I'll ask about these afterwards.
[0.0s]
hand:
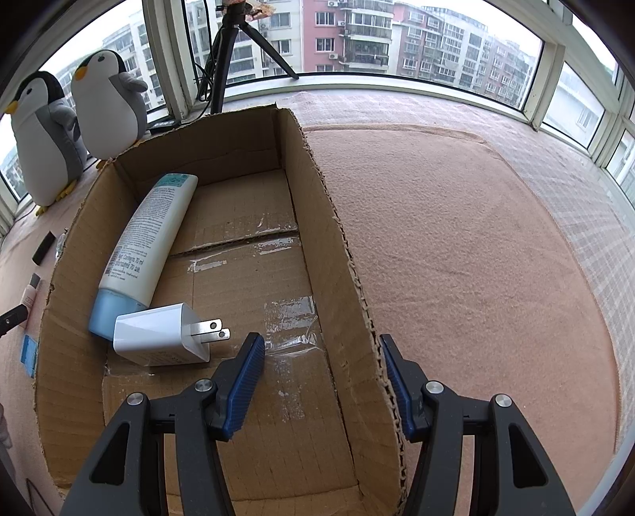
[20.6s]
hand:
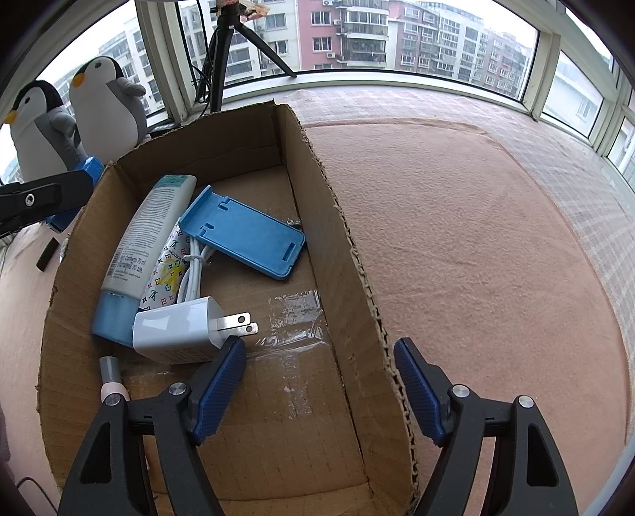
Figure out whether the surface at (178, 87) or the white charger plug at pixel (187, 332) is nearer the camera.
the white charger plug at pixel (187, 332)
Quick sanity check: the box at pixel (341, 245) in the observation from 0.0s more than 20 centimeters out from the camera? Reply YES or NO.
NO
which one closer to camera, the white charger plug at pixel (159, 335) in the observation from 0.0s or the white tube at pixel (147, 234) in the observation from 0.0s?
the white charger plug
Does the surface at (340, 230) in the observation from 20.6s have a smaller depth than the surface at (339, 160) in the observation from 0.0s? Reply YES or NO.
YES
